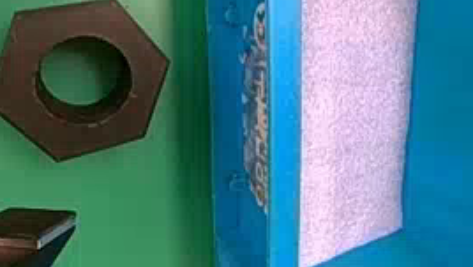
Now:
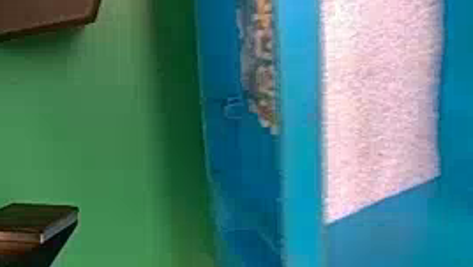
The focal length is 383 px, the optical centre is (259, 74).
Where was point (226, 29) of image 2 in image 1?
[234, 125]
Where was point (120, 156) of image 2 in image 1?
[149, 217]
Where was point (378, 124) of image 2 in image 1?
[352, 188]
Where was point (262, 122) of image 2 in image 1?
[257, 201]
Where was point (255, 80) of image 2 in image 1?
[254, 169]
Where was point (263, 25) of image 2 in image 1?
[262, 136]
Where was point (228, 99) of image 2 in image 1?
[233, 175]
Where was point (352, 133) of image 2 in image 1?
[329, 197]
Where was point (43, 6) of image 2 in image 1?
[111, 131]
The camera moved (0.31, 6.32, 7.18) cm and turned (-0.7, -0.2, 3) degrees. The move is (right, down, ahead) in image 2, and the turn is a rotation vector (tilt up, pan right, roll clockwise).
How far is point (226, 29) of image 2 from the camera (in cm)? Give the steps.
Same point in image 1: (234, 125)
Lens distortion: small
Corrected for the turn = (234, 125) rotated by (0.7, 0.2, -3) degrees = (238, 121)
Parallax in y = 121 − 29 = 92 px
Pixels from centre = 121 − 74 = 47 px
Depth = (focal length × move down − pixels from centre × move ahead) ÷ parallax = (383 × 6.32 − 47 × 7.18) ÷ 92 = (2420.56 − 337.46) ÷ 92 = 2083.1 ÷ 92 = 22.6 cm
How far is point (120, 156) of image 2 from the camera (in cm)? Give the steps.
Same point in image 1: (149, 217)
Lens distortion: small
Corrected for the turn = (149, 217) rotated by (0.7, 0.2, -3) degrees = (158, 217)
Parallax in y = 217 − 156 = 61 px
Pixels from centre = 217 − 74 = 143 px
Depth = (focal length × move down − pixels from centre × move ahead) ÷ parallax = (383 × 6.32 − 143 × 7.18) ÷ 61 = (2420.56 − 1026.74) ÷ 61 = 1393.82 ÷ 61 = 22.8 cm
